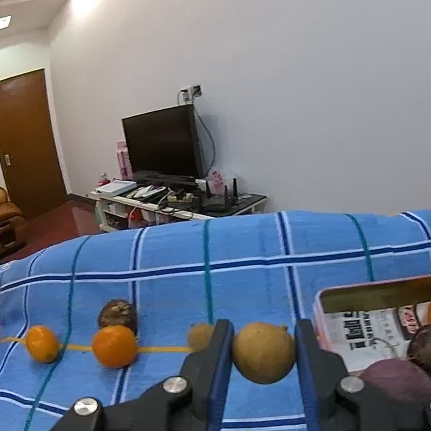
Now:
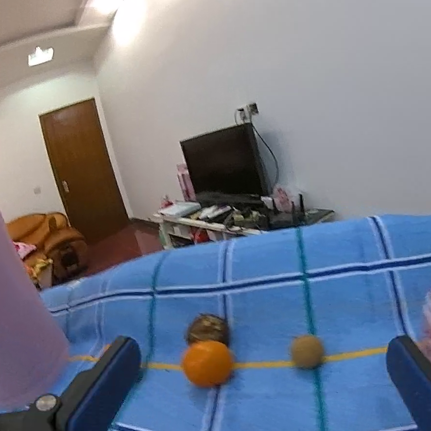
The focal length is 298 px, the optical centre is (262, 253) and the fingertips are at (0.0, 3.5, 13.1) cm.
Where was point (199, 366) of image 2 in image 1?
[107, 349]
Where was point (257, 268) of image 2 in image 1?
[165, 258]
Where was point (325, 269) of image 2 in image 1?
[227, 262]
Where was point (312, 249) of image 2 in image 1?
[217, 242]
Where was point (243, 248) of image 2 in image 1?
[153, 237]
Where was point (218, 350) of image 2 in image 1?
[124, 334]
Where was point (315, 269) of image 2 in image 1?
[217, 261]
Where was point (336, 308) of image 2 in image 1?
[236, 299]
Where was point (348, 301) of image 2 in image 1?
[247, 293]
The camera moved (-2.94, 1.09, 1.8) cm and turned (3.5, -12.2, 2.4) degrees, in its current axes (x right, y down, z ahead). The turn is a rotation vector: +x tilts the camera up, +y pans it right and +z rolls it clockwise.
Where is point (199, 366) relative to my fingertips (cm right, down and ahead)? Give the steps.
Same point in image 1: (107, 349)
Lens distortion: too large to triangulate
Depth by eye ≈ 21.3 cm
Right of the camera ≈ -4.8 cm
Down from the camera ≈ 8.6 cm
Offset = (right, down, depth) - fingertips = (-4.8, 8.6, 21.3) - (0.0, 3.5, 13.1) = (-4.8, 5.1, 8.2) cm
Would closing now pinch that exact spot? no
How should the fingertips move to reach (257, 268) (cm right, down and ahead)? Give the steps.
Same point in image 1: (165, 258)
Lens distortion: too large to triangulate
Depth by eye ≈ 28.7 cm
Right of the camera = (x - centre x) · depth / focal length = (257 - 262) · 28.7 / 298 = -0.5 cm
Down from the camera = (y - centre y) · depth / focal length = (268 - 253) · 28.7 / 298 = 1.4 cm
Offset = (right, down, depth) - fingertips = (-0.5, 1.4, 28.7) - (0.0, 3.5, 13.1) = (-0.5, -2.1, 15.6) cm
Would closing now pinch that exact spot? no
